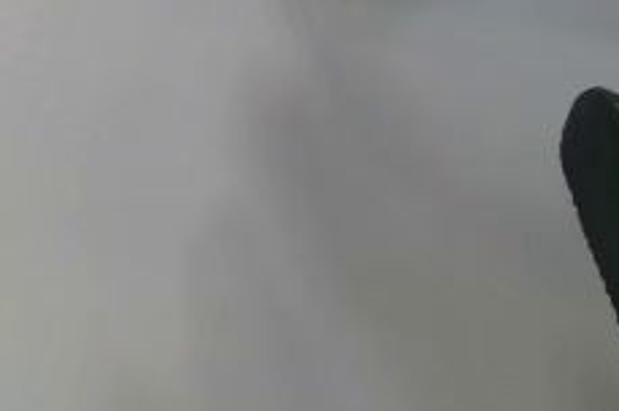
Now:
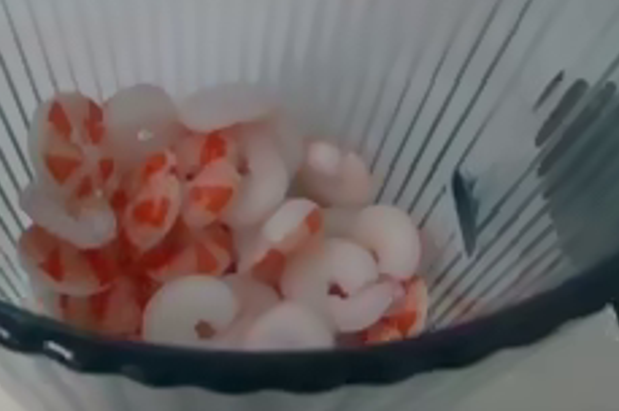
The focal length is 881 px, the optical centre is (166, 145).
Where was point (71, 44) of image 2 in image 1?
out of view
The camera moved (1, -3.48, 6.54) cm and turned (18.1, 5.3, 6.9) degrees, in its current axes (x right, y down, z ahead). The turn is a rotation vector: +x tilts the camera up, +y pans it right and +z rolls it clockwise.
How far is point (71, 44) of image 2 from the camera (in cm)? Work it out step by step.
Match in image 1: out of view, so can't triangulate
Depth by eye ≈ 14.1 cm
